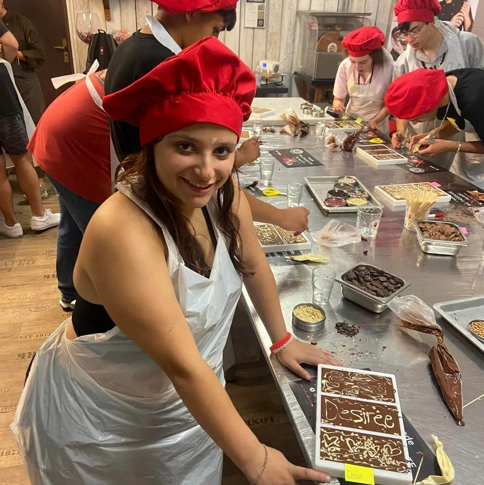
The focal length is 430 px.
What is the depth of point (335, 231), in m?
1.738
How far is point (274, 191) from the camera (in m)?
2.117
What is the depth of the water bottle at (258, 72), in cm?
491.0
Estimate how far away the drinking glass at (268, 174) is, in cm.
225.0
